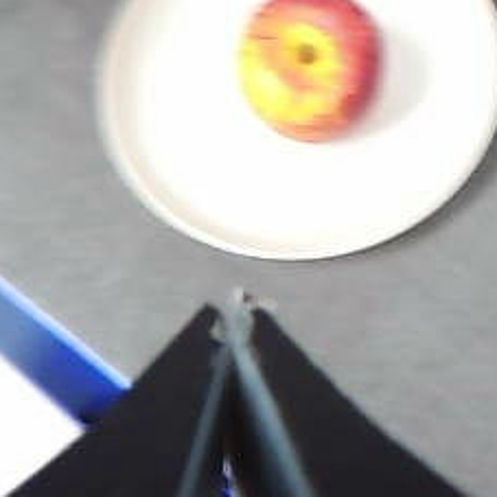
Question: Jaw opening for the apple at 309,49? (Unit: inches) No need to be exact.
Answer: Close to 3 inches.

